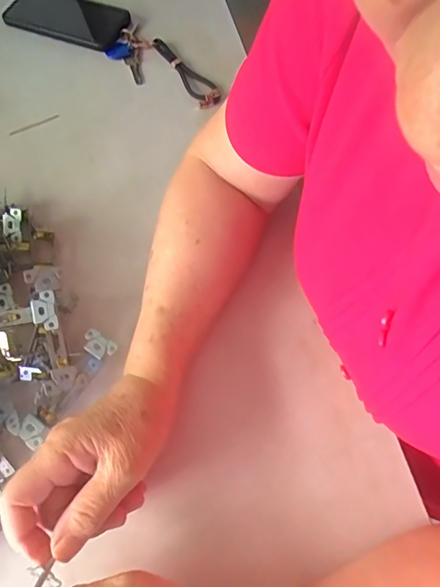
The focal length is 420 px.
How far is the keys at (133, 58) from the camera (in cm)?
54.1
